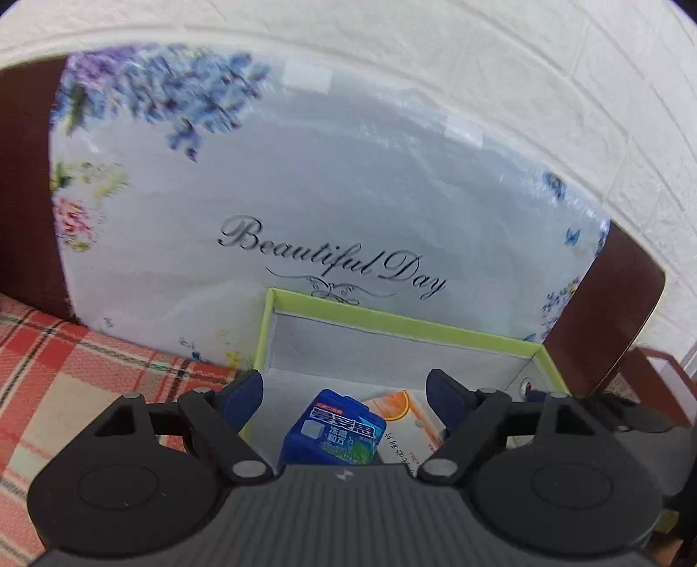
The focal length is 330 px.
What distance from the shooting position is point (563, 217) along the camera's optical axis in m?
0.219

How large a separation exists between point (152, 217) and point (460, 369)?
0.295 m

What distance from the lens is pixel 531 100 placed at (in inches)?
7.30

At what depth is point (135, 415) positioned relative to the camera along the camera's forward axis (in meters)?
0.075

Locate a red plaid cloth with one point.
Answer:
[65, 367]

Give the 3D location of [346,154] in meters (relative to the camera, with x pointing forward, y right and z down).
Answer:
(0.187, 0.002, -0.087)

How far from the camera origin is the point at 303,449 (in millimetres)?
179

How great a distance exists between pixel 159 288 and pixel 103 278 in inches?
2.23

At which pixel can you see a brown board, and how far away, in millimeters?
(610, 314), 291 millimeters

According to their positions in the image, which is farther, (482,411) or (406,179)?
(406,179)

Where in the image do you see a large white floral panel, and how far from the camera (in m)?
[305, 175], 0.192 m

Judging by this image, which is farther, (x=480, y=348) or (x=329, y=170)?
(x=480, y=348)

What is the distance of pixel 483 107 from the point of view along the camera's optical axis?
0.192 metres

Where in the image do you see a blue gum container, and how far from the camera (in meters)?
(333,432), 0.193 meters

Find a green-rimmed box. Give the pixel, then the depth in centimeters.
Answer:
(392, 325), 26.0 centimeters

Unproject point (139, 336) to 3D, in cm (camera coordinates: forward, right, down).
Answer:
(26.1, -19.3, 3.9)

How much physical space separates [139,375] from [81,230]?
0.429 feet

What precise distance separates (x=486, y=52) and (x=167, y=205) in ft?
0.823

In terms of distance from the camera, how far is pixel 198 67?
0.481 feet

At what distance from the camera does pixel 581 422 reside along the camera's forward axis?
0.224 ft

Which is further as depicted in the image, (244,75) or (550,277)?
(550,277)

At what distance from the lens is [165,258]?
0.707ft
